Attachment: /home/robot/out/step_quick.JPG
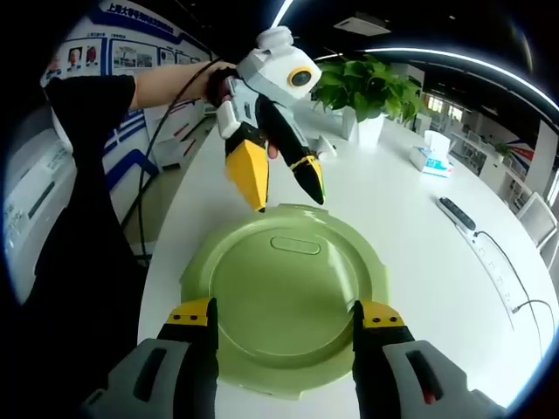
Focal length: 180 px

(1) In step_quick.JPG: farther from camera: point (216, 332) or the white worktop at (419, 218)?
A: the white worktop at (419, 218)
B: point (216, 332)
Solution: A
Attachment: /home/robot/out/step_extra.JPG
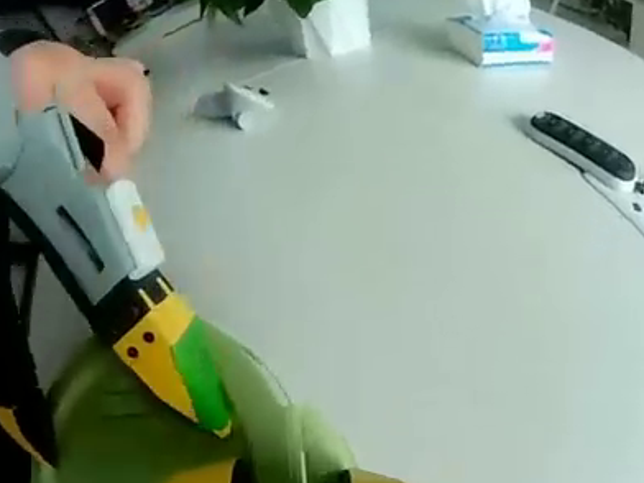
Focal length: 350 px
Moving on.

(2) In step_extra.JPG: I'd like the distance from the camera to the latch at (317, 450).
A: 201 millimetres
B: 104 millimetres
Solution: B
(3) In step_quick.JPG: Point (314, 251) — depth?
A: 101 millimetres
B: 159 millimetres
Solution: B
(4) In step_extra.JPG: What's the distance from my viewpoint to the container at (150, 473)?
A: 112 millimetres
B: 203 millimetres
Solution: A
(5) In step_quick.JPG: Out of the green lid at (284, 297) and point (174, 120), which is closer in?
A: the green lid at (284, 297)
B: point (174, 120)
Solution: A
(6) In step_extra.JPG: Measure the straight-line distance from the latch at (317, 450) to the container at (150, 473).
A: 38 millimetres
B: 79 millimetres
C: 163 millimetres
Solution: B
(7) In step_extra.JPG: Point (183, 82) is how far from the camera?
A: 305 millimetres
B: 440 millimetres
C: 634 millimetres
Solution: C
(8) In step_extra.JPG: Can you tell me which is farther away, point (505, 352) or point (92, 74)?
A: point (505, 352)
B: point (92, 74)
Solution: A
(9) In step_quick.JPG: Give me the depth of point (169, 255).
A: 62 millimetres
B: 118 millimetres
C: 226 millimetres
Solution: C
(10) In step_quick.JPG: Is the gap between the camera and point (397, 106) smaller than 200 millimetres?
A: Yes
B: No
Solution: B
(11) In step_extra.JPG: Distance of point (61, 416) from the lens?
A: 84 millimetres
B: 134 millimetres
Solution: B
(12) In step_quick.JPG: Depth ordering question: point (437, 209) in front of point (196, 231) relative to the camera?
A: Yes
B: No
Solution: B
